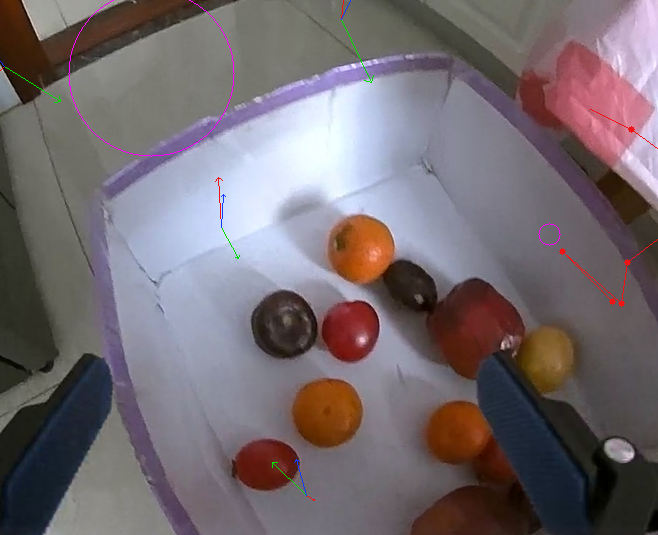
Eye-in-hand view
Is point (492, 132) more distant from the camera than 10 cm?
Yes

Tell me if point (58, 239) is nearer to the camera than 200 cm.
Yes

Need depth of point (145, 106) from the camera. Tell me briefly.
About 95.3 cm from the camera.

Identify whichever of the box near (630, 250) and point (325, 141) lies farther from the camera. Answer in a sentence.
My answer is point (325, 141).

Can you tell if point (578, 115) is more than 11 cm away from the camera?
Yes

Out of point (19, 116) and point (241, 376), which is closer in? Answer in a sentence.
It's point (241, 376).

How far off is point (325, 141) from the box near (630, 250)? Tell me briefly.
About 20.1 cm, straight-line.

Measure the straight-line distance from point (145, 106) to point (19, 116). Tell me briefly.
Roughly 38.7 cm in a straight line.

